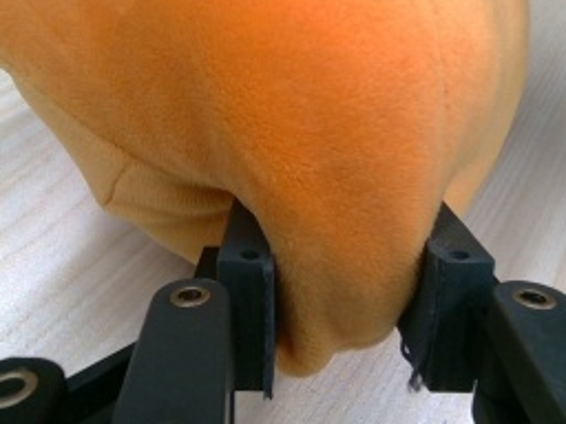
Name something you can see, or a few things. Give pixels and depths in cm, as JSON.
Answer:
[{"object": "orange cloth", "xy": [266, 100], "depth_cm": 7.0}]

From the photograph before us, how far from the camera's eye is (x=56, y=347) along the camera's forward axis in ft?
0.435

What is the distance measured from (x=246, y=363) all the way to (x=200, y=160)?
3.5cm

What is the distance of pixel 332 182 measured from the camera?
74 mm

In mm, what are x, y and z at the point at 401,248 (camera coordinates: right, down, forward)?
(19, 6, 78)

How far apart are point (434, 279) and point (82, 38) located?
2.67 inches

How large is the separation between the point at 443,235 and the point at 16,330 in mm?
117

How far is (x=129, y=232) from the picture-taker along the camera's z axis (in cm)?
15.5

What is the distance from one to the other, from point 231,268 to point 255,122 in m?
0.023

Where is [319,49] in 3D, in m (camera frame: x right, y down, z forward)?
(0.005, -0.023, 0.067)

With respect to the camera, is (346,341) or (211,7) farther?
(346,341)

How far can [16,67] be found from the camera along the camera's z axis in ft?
0.273

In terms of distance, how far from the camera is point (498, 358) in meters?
0.067

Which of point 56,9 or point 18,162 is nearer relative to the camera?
point 56,9

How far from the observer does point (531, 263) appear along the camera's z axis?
0.581ft

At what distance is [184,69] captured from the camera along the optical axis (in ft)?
0.236

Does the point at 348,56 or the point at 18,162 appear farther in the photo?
the point at 18,162

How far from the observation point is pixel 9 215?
0.498 feet
